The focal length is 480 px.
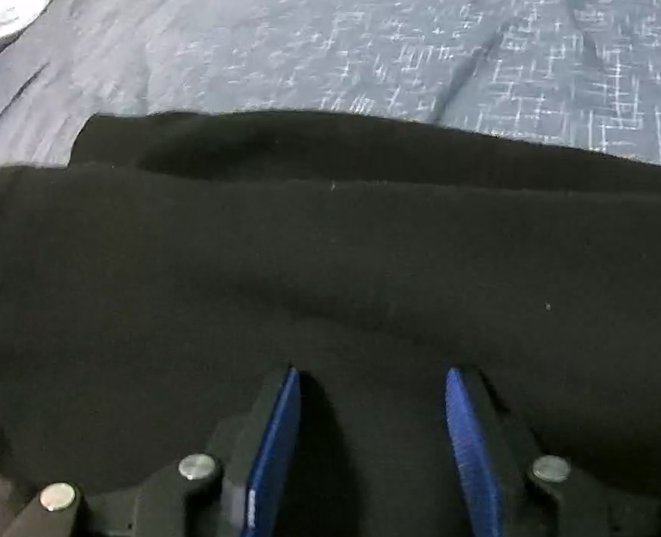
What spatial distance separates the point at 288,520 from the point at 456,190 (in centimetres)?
9.7

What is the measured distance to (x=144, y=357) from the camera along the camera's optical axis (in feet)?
0.428

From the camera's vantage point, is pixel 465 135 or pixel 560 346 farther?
pixel 465 135

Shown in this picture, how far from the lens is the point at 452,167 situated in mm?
142

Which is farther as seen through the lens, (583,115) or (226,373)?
(583,115)

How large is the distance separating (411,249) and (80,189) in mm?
128

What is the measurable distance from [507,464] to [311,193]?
3.67 inches

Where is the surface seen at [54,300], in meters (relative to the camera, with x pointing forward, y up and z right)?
(0.144, -0.011, -0.096)

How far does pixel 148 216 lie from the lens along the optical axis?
15.1 centimetres

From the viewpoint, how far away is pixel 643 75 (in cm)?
16.4

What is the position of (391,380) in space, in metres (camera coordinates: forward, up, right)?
(0.114, -0.027, 0.015)

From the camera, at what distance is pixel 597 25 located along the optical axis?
188 millimetres

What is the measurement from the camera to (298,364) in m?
0.121

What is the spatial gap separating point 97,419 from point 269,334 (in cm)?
6.0

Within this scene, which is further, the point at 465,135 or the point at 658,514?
the point at 465,135

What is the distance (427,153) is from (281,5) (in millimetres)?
228

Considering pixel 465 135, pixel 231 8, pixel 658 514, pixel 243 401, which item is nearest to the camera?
pixel 658 514

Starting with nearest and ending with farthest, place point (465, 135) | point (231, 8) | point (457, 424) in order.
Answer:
1. point (457, 424)
2. point (465, 135)
3. point (231, 8)

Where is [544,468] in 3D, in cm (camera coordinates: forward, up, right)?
(7.2, -3.6, 3.7)

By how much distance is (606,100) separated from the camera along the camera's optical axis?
0.540 ft

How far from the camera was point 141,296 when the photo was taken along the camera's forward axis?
0.454 ft

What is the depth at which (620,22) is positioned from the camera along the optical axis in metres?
0.184
